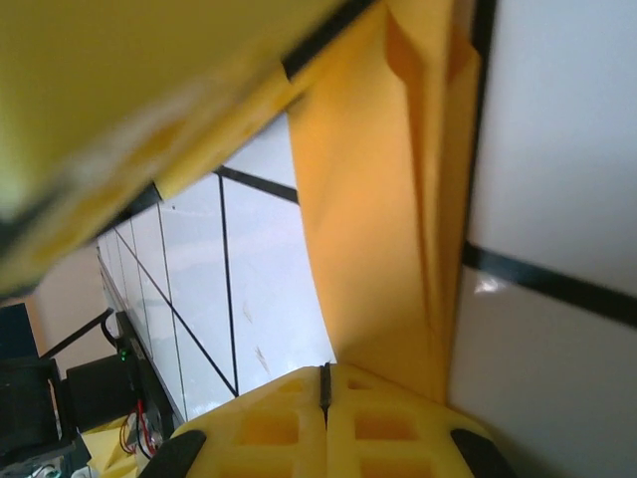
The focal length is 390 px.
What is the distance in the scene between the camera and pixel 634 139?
0.043 m

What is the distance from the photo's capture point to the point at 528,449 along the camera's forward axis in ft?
0.199

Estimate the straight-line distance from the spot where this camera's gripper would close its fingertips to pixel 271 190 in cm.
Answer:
5.6

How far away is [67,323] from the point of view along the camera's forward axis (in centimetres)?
64.6

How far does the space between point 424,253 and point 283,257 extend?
0.188ft

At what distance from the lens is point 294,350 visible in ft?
0.394

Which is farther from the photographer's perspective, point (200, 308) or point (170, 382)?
point (170, 382)

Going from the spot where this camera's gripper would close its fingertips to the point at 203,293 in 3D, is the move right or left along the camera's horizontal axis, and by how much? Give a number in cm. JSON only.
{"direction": "left", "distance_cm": 5.7}

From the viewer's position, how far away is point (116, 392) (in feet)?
1.225

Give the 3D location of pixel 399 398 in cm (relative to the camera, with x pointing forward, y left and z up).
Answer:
(7.3, -1.5, -2.9)

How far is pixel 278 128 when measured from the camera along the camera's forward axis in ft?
0.338

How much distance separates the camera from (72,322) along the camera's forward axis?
2.131 feet

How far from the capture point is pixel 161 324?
291 millimetres

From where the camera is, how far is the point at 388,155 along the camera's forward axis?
0.214 ft

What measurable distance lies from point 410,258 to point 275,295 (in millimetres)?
66

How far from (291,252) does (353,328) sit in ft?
0.112

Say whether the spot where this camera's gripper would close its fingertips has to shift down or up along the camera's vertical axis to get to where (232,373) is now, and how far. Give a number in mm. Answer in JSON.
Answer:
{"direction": "down", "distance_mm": 24}

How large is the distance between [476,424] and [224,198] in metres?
0.110

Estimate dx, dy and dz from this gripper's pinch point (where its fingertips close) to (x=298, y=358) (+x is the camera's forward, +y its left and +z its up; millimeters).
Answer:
(26, 8, 0)

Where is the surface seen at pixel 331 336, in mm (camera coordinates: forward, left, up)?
(93, -3, -22)

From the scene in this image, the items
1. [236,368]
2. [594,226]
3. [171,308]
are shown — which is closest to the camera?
[594,226]

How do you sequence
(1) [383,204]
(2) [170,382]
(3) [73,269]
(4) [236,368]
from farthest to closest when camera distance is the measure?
1. (3) [73,269]
2. (2) [170,382]
3. (4) [236,368]
4. (1) [383,204]

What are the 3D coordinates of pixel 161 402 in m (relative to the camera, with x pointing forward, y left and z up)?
(0.335, 0.134, -0.137)

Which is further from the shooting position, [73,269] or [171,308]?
[73,269]

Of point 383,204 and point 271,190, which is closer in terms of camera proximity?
point 383,204

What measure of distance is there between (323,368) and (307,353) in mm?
29
